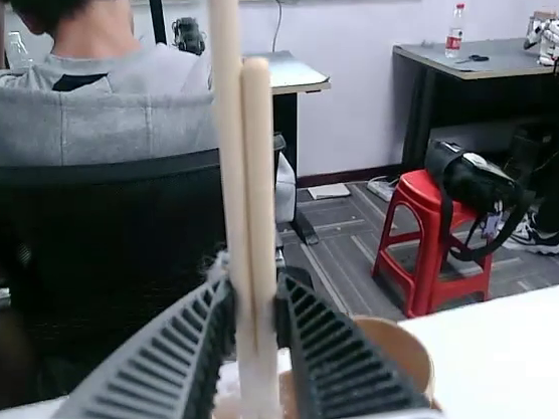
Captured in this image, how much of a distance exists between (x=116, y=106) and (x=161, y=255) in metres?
0.22

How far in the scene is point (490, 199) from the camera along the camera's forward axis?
1.53 meters

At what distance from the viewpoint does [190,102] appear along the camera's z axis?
634mm

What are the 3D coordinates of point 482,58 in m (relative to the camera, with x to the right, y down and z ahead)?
(1.008, -0.753, 2.313)

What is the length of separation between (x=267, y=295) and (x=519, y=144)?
8.195 feet

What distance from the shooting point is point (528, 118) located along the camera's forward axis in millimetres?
2687

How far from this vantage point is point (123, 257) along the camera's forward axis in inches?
26.07

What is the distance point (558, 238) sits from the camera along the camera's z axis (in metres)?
2.10

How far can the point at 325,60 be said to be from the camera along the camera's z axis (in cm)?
248.1

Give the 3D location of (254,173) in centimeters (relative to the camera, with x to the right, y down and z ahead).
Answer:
(-0.6, -0.9, 11.3)

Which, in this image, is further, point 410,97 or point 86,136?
point 410,97

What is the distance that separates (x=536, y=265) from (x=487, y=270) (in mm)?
406

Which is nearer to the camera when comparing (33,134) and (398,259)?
(33,134)

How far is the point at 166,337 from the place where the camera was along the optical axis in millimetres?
103

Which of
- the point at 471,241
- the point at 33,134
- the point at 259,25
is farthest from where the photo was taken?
the point at 259,25

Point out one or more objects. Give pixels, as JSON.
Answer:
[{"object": "paper cup", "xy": [400, 347]}]

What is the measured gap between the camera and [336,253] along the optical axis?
203.6 centimetres

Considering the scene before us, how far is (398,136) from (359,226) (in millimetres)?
881
